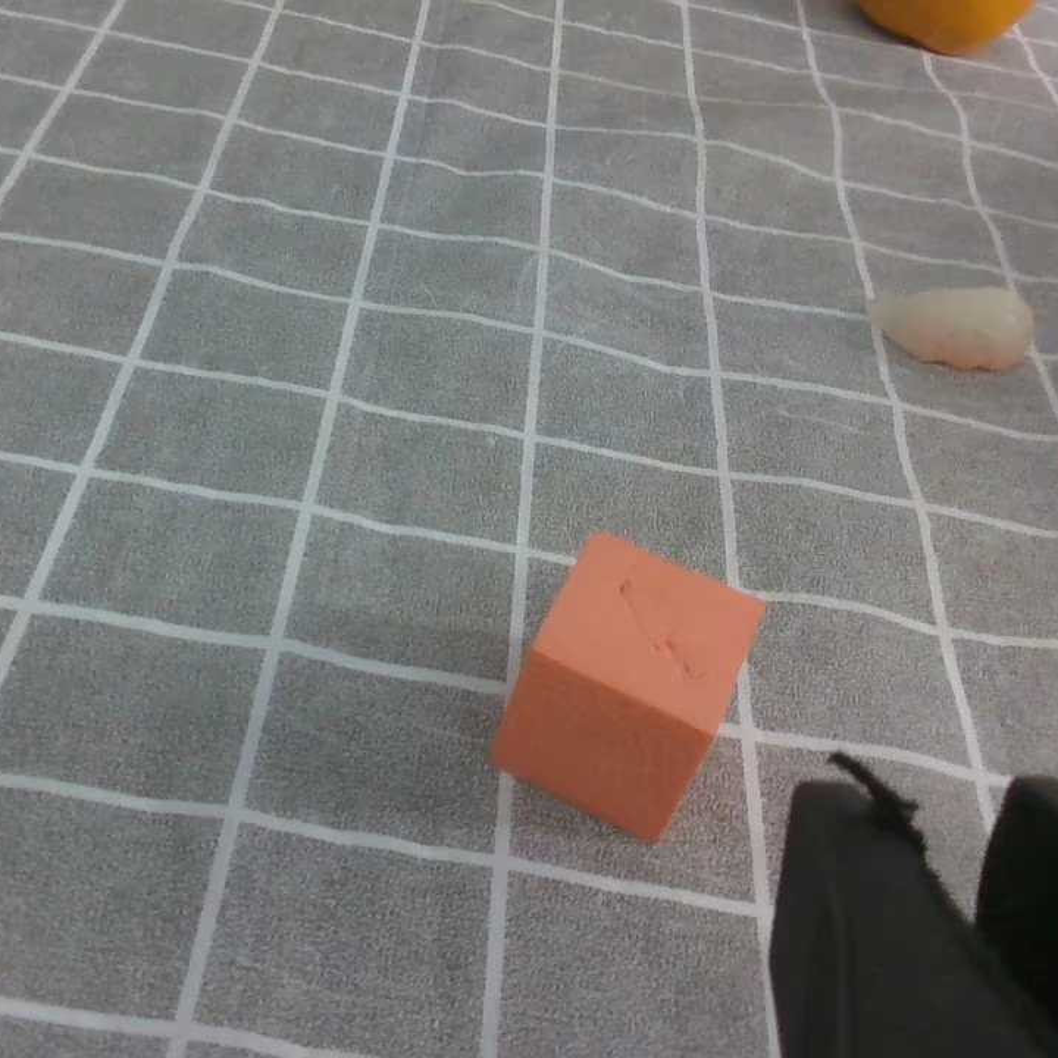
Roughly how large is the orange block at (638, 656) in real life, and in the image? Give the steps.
True size ≈ 4.7 cm
Edge pixels: (570, 804), (680, 567)
Size in the image = √((680 - 570)² + (804 - 567)²) = 261 px
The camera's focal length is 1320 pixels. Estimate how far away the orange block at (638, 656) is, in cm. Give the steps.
Depth = focal length · true size / size in the image = 1320 · 4.7 / 261 = 23.8 cm
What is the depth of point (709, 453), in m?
0.325
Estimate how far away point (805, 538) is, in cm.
31.0
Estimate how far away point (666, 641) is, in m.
0.232
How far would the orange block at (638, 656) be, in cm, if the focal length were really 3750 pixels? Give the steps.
Depth = focal length · true size / size in the image = 3750 · 4.7 / 261 = 67.5 cm
